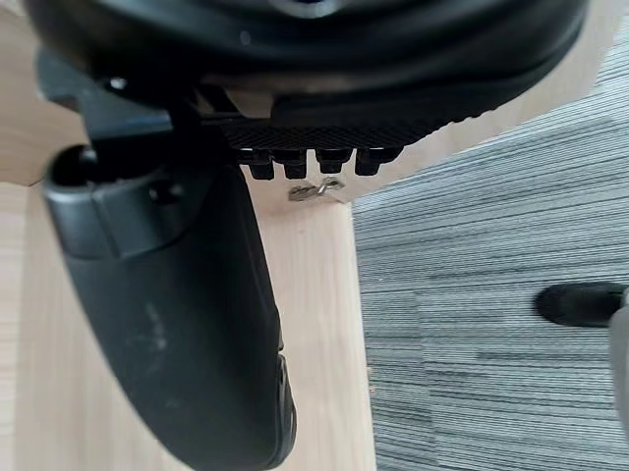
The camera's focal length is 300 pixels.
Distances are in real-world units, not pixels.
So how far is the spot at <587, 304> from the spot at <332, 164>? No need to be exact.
21in
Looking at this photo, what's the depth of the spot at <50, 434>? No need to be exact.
12in
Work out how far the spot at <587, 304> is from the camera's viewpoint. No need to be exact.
18in
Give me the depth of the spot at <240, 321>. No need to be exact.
3in
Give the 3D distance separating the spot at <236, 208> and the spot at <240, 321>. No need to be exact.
1in
